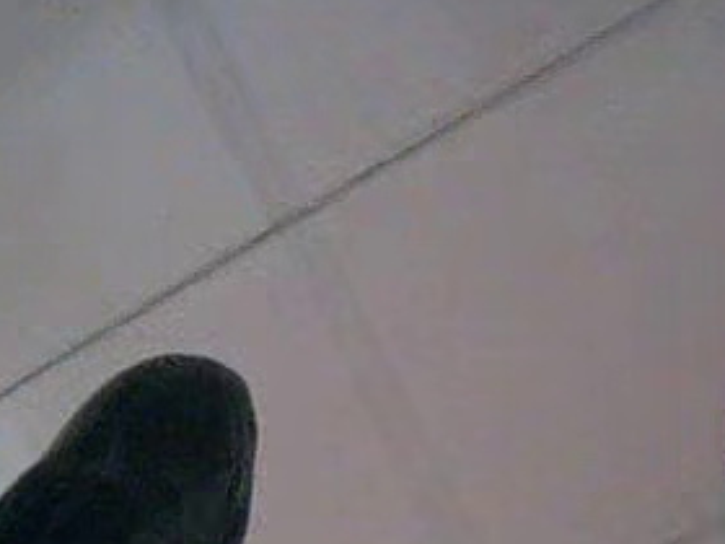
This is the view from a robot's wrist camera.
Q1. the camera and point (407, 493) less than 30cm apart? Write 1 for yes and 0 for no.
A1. 0

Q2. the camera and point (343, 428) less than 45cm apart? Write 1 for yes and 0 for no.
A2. 0

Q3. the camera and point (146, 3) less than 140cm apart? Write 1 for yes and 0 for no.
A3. 1

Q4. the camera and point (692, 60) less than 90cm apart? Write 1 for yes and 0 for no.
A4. 1

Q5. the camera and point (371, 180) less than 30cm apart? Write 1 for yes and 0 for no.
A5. 0

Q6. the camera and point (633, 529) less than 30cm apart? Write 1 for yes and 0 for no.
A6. 0

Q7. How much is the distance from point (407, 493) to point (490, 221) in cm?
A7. 19.2cm

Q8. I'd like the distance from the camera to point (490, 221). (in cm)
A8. 66.4cm

